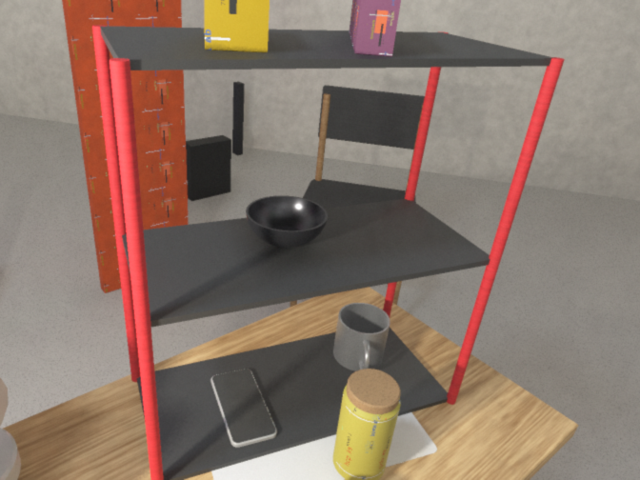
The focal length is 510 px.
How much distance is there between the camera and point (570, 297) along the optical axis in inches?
94.78

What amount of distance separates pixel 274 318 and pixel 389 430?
40.1 cm

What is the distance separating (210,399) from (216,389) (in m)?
0.02

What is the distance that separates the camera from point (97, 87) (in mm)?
1691

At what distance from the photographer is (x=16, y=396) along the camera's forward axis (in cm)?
154.3

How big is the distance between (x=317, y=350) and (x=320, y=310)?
133 mm

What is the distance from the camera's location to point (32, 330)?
71.54 inches

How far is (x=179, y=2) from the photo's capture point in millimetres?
1763

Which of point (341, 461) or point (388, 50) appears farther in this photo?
point (341, 461)

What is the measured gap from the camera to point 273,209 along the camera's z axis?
74.6cm

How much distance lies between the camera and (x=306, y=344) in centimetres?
93.3

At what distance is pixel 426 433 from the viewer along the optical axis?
79.4 centimetres

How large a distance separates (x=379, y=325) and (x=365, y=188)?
126.0cm

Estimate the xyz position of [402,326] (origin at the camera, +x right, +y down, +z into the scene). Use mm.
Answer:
(164, 173, 1026)

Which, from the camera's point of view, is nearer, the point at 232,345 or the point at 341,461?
the point at 341,461

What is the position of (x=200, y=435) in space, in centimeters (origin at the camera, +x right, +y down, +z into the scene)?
(-17.5, 28.7, 72.9)

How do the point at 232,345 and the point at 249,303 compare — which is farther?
the point at 232,345
